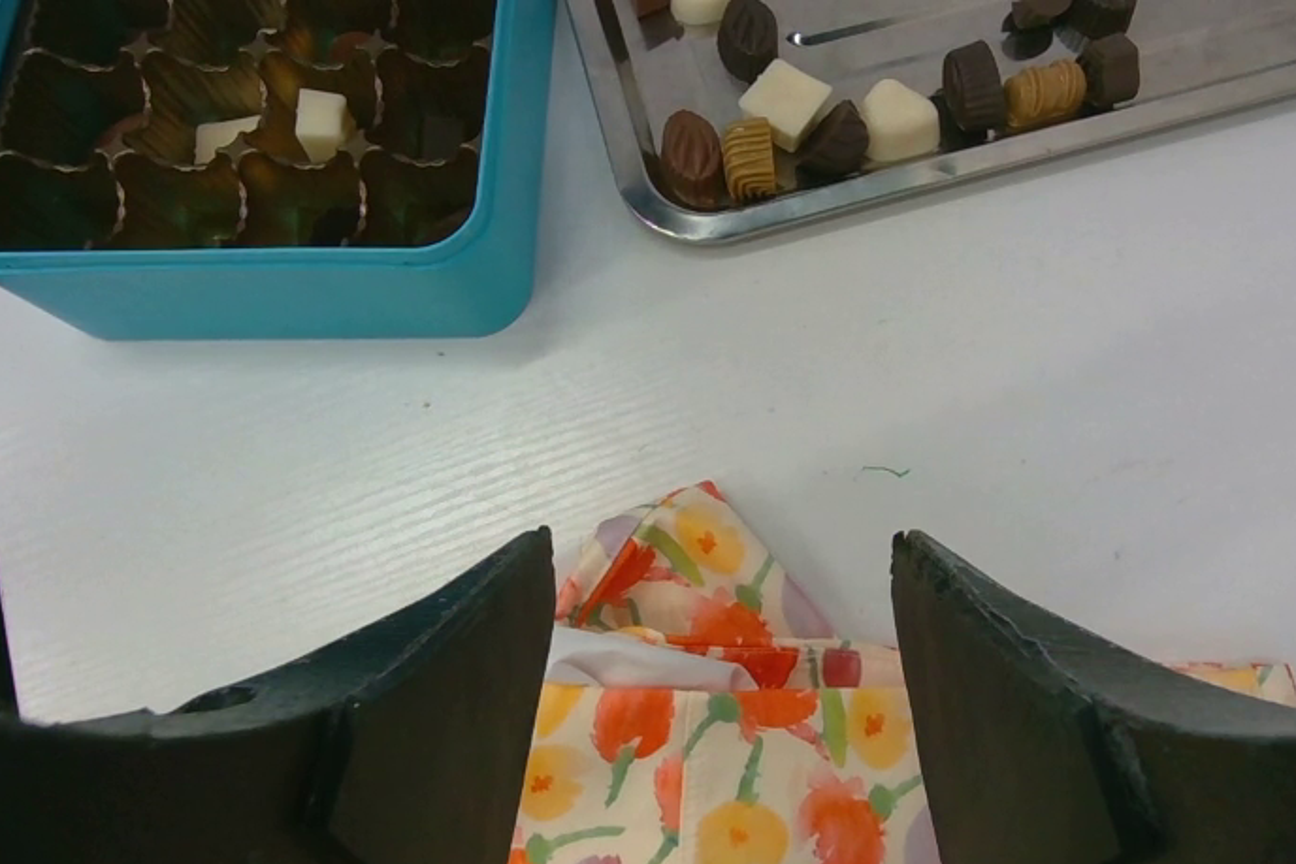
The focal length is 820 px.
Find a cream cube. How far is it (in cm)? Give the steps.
Pixel: (784, 98)
Edges: (758, 81), (815, 125)
Apparent size = √((815 - 758)² + (125 - 81)²) = 72 px
True size ≈ 2.9 cm
Depth = focal length × true size / apparent size = 820 × 2.9 / 72 = 33.0 cm
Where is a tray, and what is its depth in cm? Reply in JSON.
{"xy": [1240, 55], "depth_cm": 33.9}
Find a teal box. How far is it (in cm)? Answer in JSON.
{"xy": [453, 287], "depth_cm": 27.3}
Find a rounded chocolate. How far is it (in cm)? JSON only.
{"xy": [746, 36], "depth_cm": 33.1}
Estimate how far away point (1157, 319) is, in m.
0.308
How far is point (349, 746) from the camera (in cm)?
6.9
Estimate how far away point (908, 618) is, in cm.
13.4
